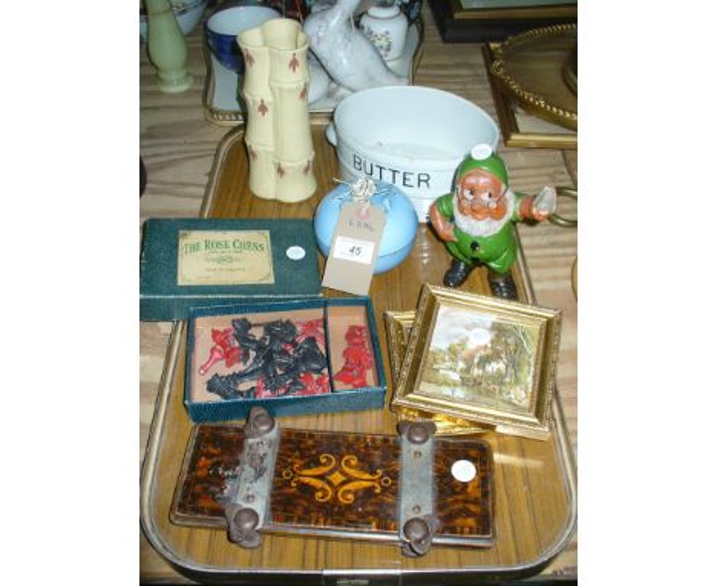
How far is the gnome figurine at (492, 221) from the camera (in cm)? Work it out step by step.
Endpoints: (502, 158), (445, 286)
Physical size ~ 17.5 cm
Apparent size = sqrt((502 - 445)**2 + (286 - 158)**2) = 140 px
Focal length ~ 660 px
Distance = focal length * physical size / apparent size = 660 * 17.5 / 140 = 82.5 cm
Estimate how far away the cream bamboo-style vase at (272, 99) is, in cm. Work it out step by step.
Endpoints: (271, 19), (283, 202)
Physical size ~ 26.6 cm
Apparent size = sqrt((283 - 271)**2 + (202 - 19)**2) = 183 px
Distance = focal length * physical size / apparent size = 660 * 26.6 / 183 = 95.9 cm
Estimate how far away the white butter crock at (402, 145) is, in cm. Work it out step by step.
Endpoints: (326, 131), (499, 141)
Physical size ~ 27.6 cm
Apparent size = sqrt((499 - 326)**2 + (141 - 131)**2) = 173 px
Distance = focal length * physical size / apparent size = 660 * 27.6 / 173 = 105.3 cm
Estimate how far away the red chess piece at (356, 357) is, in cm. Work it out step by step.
Endpoints: (353, 325), (354, 389)
Physical size ~ 7.8 cm
Apparent size = sqrt((354 - 353)**2 + (389 - 325)**2) = 64 px
Distance = focal length * physical size / apparent size = 660 * 7.8 / 64 = 80.4 cm
